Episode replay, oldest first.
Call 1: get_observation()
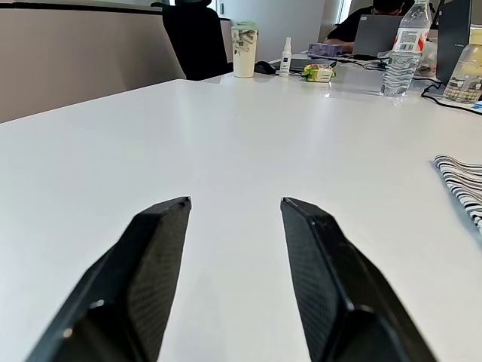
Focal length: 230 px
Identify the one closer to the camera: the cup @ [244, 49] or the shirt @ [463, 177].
shirt

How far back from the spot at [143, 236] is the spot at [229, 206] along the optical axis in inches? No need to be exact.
6

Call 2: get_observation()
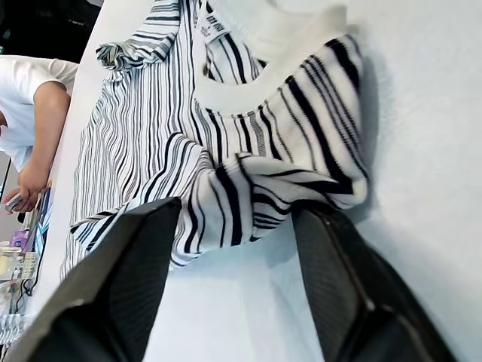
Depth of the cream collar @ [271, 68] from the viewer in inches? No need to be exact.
4

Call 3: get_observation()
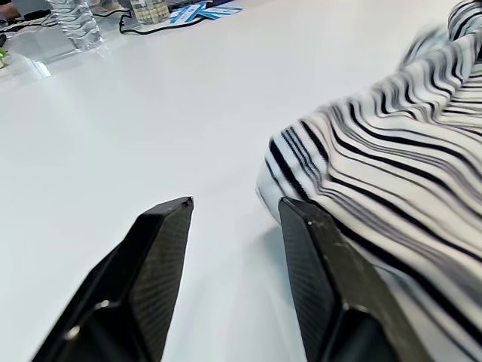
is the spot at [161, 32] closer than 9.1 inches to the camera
no

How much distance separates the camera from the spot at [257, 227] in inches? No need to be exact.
5

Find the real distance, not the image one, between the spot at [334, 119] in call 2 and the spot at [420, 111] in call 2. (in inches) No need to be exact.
1

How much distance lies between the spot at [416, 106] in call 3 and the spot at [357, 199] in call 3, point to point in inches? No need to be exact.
4

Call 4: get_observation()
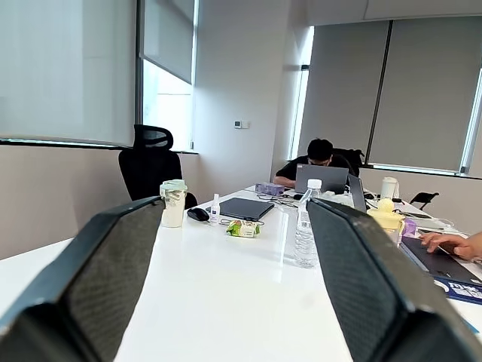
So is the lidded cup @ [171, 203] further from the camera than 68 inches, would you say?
no

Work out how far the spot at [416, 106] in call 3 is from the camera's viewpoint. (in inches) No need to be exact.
6

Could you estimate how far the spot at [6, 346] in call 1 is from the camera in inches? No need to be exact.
5

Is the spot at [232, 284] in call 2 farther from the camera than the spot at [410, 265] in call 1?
no

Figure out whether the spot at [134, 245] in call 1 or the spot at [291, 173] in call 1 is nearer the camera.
spot at [134, 245] in call 1

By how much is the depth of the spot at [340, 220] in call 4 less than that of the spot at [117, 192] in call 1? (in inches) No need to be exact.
7

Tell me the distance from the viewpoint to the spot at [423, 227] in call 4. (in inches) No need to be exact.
39

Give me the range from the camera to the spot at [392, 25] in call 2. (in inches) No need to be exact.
4

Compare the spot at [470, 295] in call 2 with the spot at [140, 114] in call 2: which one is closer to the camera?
spot at [470, 295] in call 2

